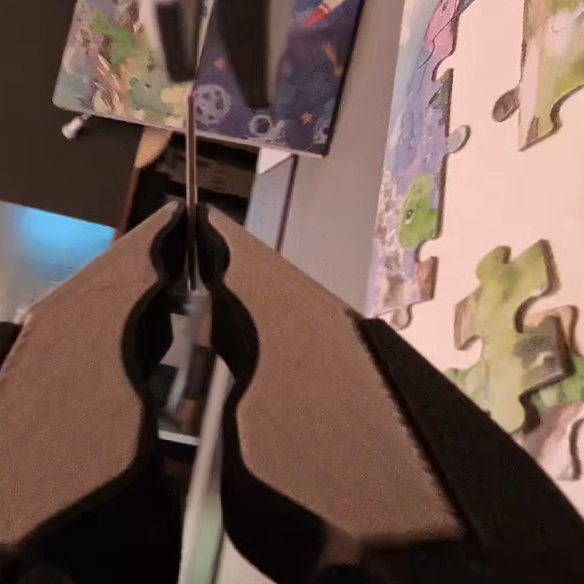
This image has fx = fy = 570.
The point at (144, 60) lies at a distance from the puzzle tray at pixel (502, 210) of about 12.7 in.
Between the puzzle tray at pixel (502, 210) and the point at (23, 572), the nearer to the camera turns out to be the point at (23, 572).
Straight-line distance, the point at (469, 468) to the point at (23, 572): 2.1 in.
